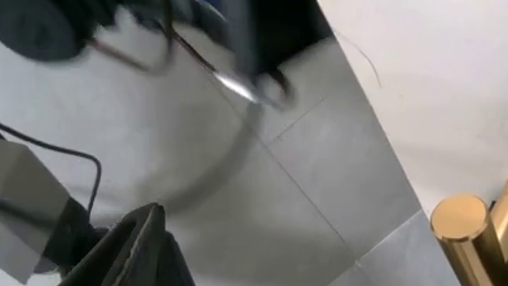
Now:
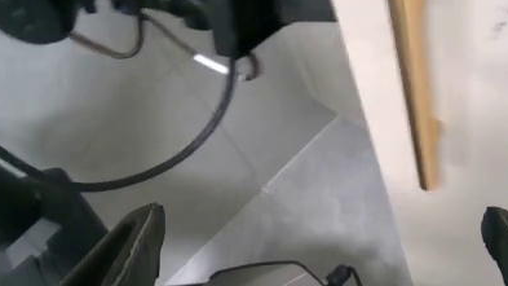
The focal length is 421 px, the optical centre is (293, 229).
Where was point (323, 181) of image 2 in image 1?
[423, 264]
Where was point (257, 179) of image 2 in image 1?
[350, 253]
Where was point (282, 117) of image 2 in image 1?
[381, 192]
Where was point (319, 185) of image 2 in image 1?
[418, 268]
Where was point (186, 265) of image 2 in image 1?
out of view
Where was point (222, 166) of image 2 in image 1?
[311, 240]
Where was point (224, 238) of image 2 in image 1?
out of view
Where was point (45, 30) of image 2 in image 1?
moved
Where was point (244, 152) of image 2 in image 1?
[336, 226]
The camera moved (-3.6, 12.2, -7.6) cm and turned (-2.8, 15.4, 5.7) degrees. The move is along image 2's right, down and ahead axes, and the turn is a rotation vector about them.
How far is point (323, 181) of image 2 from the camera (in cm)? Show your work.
In image 1: (423, 264)
Lens distortion: small
Corrected for the turn = (423, 264) rotated by (2.8, -15.4, -5.7) degrees = (308, 235)
Shift in y = 235 - 181 = 54 px
Pixels from centre = 235 - 229 = 6 px
Depth = (focal length · move down - pixels from centre · move ahead) / shift = (421 · 12.2 - 6 · (-7.6)) / 54 = (5136.2 - (-45.6)) / 54 = 5181.8 / 54 = 96.0 cm
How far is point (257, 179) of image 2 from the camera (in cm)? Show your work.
In image 1: (350, 253)
Lens distortion: small
Corrected for the turn = (350, 253) rotated by (2.8, -15.4, -5.7) degrees = (237, 232)
Shift in y = 232 - 179 = 53 px
Pixels from centre = 232 - 229 = 3 px
Depth = (focal length · move down - pixels from centre · move ahead) / shift = (421 · 12.2 - 3 · (-7.6)) / 53 = (5136.2 - (-22.8)) / 53 = 5159 / 53 = 97.3 cm
